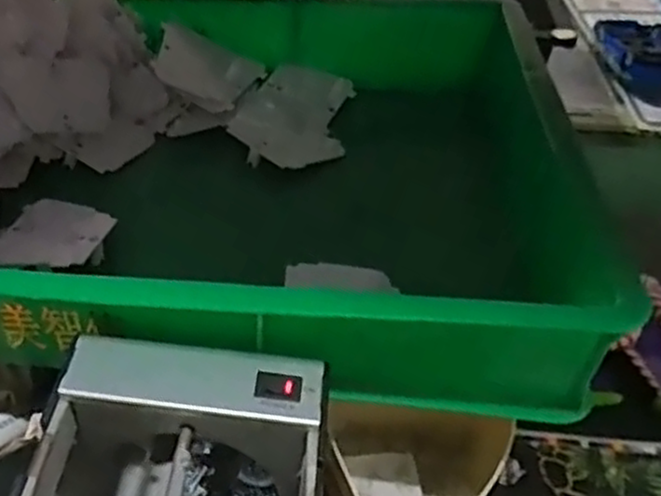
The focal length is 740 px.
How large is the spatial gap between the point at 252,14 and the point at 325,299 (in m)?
0.348

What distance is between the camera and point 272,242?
1.855 feet

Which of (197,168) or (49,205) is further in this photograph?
(197,168)

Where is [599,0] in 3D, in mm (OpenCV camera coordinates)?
(343, -329, 1082)

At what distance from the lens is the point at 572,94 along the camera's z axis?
0.870 meters

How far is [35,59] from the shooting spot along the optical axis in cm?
52.9

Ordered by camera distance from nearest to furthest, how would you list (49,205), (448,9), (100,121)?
(49,205) → (100,121) → (448,9)

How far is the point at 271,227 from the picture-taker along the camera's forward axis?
1.864ft

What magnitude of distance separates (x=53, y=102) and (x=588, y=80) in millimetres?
618

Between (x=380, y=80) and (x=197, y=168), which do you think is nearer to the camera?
(x=197, y=168)

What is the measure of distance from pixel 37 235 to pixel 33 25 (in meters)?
0.193

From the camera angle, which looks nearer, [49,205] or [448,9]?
[49,205]

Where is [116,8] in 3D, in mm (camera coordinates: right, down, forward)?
(-175, -193, 581)

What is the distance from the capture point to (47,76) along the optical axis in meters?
0.524

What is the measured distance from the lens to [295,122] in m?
0.576

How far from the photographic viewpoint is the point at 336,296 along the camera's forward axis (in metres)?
0.359

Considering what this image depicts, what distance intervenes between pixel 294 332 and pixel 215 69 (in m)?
0.294

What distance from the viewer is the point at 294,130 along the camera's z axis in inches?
22.35

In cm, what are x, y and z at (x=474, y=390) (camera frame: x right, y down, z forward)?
(6.9, 7.3, 40.1)

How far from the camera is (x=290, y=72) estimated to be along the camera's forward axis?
615 millimetres

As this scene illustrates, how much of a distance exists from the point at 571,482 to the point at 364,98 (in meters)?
0.320

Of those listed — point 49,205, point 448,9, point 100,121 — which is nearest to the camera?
point 49,205

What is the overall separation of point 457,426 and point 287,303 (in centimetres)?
20.6
